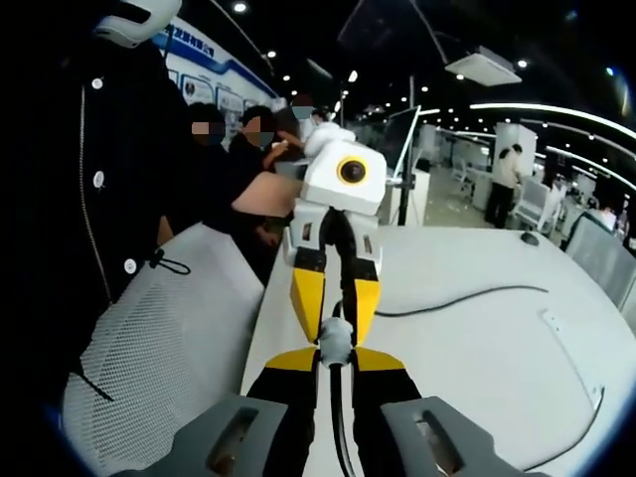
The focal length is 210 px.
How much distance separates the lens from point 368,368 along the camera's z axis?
0.269 feet

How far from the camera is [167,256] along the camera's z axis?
22.5 centimetres

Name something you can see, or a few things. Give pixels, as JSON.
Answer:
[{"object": "cable", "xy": [334, 402]}]

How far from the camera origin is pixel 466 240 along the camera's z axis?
0.564 metres

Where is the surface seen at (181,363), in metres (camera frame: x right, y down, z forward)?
(-0.179, 0.143, 0.184)

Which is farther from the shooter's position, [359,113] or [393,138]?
[359,113]

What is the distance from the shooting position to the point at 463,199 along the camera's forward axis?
12.215 ft

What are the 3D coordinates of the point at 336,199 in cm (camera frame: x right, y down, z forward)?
(0.9, -4.5, 19.5)

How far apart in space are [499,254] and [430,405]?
661 mm

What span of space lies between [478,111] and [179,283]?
19.719 ft

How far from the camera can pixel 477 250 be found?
50.6 cm

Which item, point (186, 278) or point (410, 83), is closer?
point (186, 278)

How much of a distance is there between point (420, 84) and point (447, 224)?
10.316 ft

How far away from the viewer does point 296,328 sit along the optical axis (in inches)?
11.98

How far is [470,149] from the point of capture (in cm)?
373.8

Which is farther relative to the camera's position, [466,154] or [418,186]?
[466,154]

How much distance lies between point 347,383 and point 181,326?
22.5 centimetres

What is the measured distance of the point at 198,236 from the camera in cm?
28.8
